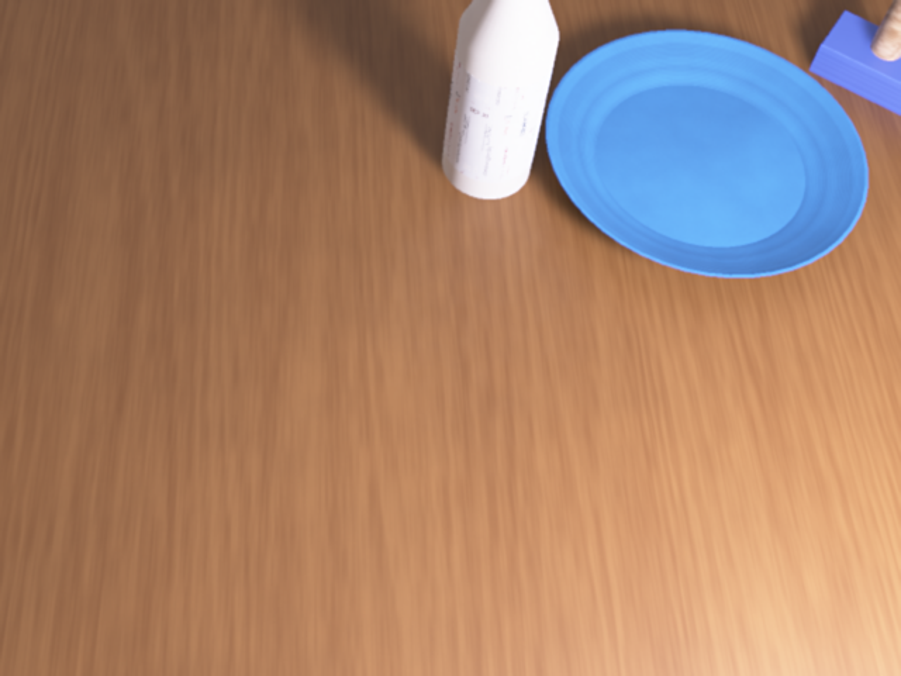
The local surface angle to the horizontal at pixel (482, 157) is 90°.
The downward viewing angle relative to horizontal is 57°.
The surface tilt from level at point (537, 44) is 66°.
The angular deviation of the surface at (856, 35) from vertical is 90°.
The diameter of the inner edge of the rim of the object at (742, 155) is 19.1 cm.
